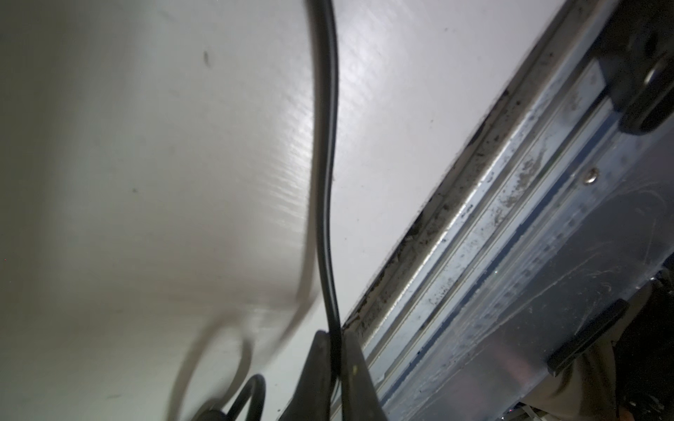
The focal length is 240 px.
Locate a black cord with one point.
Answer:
(325,146)

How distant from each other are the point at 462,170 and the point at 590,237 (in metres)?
0.170

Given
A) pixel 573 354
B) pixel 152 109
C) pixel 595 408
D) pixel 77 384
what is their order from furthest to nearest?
pixel 595 408
pixel 573 354
pixel 77 384
pixel 152 109

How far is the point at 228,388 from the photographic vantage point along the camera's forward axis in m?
0.114

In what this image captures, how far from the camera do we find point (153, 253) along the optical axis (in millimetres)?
70

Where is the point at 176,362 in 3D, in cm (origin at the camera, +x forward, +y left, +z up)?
(9.4, 6.4, -5.7)

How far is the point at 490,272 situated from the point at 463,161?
0.086 metres

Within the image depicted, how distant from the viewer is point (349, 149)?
0.079 meters

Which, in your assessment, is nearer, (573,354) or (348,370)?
(348,370)

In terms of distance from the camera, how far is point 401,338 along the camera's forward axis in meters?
0.154

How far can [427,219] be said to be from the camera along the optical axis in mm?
118

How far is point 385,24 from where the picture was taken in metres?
0.065

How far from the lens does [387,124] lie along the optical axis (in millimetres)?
80

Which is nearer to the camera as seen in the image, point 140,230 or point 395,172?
point 140,230

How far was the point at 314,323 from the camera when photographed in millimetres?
116

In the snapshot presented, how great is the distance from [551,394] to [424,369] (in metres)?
0.601

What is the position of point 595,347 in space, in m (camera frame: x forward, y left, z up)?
(0.588, -0.651, -0.324)

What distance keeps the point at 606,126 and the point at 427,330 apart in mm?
148
